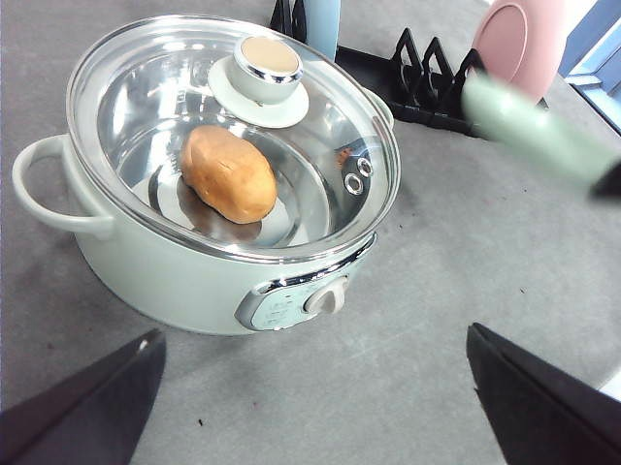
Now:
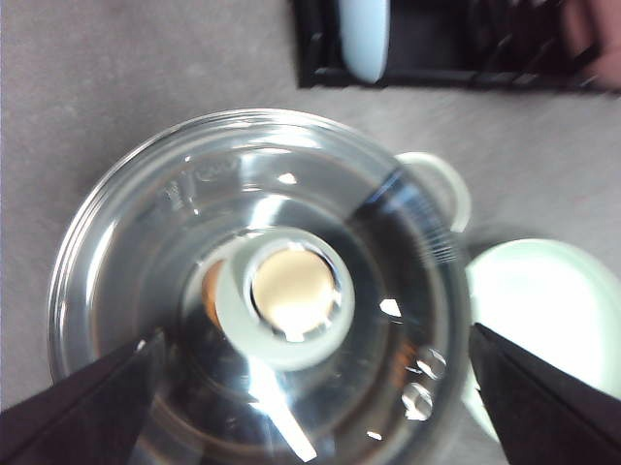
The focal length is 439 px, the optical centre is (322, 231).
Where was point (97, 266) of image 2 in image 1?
[113, 74]
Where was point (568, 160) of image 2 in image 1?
[476, 176]
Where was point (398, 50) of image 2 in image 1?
hidden
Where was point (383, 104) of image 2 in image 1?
hidden
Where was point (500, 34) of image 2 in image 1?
[420, 74]
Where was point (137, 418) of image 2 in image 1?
on the gripper
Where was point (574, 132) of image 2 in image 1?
[480, 160]
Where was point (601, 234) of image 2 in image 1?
[506, 228]
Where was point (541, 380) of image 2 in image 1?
on the gripper
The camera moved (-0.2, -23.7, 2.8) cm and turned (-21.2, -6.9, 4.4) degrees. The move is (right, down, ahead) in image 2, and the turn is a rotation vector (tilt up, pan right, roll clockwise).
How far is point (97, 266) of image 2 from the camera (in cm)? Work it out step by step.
Match in image 1: (113, 74)
Lens distortion: small
Corrected for the turn = (113, 74) rotated by (21.2, 6.9, -4.4) degrees = (117, -112)
Disparity in y = -112 - 266 = -378 px
Pixels from centre = -112 - 231 = -343 px
Depth = (focal length * move down - pixels from centre * move ahead) / disparity = (439 * (-23.7) - (-343) * 2.8) / (-378) = (-10404.3 - (-960.4)) / (-378) = -9443.9 / (-378) = 25.0 cm
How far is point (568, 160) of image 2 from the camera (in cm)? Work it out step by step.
Match in image 1: (476, 176)
Lens distortion: small
Corrected for the turn = (476, 176) rotated by (21.2, 6.9, -4.4) degrees = (553, -32)
Disparity in y = -32 - 160 = -192 px
Pixels from centre = -32 - 231 = -263 px
Depth = (focal length * move down - pixels from centre * move ahead) / disparity = (439 * (-23.7) - (-263) * 2.8) / (-192) = (-10404.3 - (-736.4)) / (-192) = -9667.9 / (-192) = 50.4 cm
